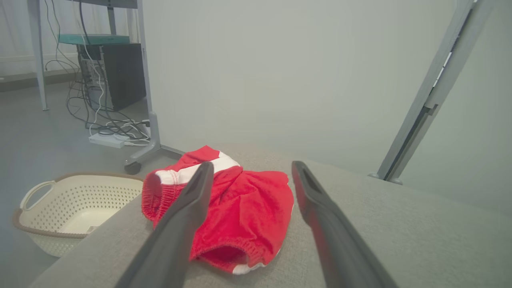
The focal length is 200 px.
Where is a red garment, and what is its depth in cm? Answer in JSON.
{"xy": [241, 234], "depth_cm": 19.5}
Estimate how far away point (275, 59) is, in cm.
62.0
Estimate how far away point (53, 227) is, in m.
0.551
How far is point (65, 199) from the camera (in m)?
0.620
